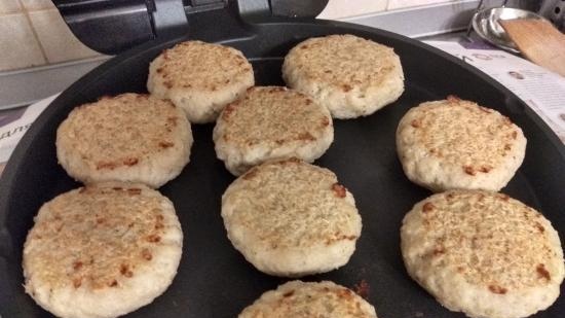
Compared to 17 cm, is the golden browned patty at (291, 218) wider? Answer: no
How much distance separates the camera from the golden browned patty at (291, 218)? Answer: approximately 41.8 cm
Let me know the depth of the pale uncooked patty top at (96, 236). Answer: approximately 40.5 cm
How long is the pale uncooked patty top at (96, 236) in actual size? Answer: approximately 8.4 cm
